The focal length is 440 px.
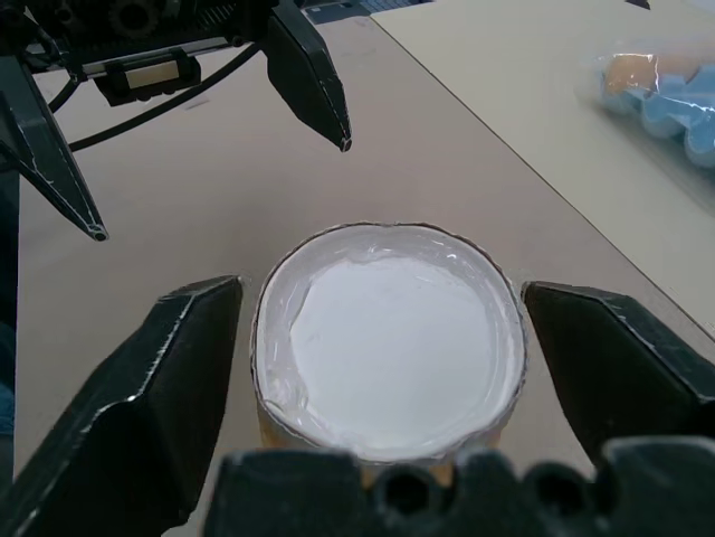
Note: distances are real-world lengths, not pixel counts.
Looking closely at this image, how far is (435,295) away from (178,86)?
0.13 m

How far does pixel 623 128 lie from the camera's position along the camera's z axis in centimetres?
40.4

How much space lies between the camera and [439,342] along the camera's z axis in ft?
0.31

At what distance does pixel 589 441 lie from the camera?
74 millimetres

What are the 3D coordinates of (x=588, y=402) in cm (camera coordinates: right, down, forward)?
(4.0, 2.4, 7.6)

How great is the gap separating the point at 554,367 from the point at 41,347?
10.72 inches

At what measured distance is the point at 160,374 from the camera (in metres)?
0.06

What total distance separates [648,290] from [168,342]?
31.5 centimetres

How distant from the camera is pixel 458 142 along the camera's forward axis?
0.39 meters

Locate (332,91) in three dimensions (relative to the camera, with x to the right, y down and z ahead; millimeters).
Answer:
(-6, -57, 145)

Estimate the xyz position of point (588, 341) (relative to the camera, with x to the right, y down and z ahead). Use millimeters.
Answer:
(41, 13, 76)

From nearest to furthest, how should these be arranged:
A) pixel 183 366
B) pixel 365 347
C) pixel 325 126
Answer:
pixel 183 366
pixel 365 347
pixel 325 126

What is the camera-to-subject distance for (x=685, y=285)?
291 mm

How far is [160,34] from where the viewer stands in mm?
150

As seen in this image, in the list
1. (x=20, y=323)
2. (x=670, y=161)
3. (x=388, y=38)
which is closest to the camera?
(x=20, y=323)

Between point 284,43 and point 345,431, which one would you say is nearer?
point 345,431

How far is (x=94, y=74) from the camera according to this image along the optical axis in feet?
0.46

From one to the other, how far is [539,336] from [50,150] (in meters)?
0.12

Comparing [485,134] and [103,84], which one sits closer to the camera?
[103,84]

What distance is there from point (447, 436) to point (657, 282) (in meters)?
0.28

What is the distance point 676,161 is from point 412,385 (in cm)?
40.3

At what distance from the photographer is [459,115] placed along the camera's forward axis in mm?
417

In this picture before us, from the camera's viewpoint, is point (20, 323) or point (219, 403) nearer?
point (219, 403)
